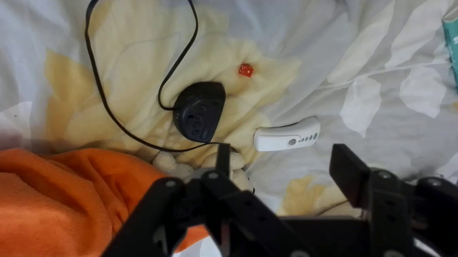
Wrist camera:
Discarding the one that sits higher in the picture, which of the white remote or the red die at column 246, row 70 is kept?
the white remote
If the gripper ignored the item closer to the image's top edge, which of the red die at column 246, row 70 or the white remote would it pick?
the white remote
